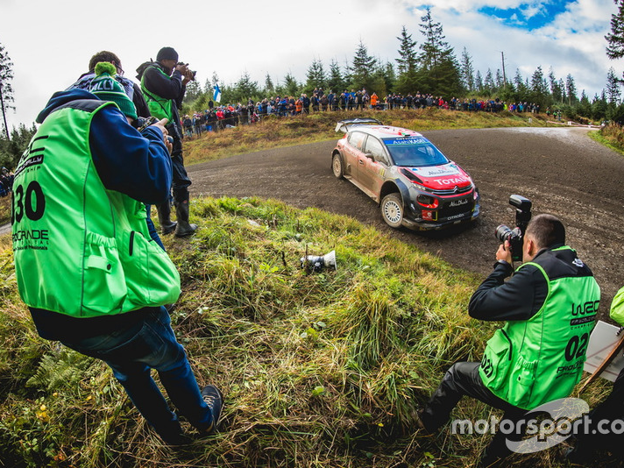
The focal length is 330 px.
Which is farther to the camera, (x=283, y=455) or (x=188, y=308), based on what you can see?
(x=188, y=308)

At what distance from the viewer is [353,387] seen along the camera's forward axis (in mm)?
2843

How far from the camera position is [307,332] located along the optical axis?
332 cm

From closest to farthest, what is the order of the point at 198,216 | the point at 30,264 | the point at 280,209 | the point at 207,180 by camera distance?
the point at 30,264
the point at 198,216
the point at 280,209
the point at 207,180

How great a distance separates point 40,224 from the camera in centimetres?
143

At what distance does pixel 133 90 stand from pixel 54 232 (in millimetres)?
2602

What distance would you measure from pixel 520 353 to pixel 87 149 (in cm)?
269

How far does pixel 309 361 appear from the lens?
3.00m

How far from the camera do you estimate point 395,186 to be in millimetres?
7442

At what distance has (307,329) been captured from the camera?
335cm

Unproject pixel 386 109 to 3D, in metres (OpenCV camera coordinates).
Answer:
(5.66, -9.44, 25.20)

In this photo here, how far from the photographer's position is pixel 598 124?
36.0 m

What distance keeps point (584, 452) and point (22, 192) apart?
13.6ft

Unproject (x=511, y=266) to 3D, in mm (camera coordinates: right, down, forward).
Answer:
(1484, 244, 2485)

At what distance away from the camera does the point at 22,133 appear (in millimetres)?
40714

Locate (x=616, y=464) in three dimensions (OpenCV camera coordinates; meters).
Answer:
(2.53, 1.92, 2.78)

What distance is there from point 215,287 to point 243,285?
1.01 feet

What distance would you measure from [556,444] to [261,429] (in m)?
2.56

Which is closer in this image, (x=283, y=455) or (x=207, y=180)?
(x=283, y=455)

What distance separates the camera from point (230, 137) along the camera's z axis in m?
19.0

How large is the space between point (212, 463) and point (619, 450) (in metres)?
2.98

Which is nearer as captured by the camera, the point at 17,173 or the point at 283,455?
the point at 17,173

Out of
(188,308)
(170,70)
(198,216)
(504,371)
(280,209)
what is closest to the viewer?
(504,371)
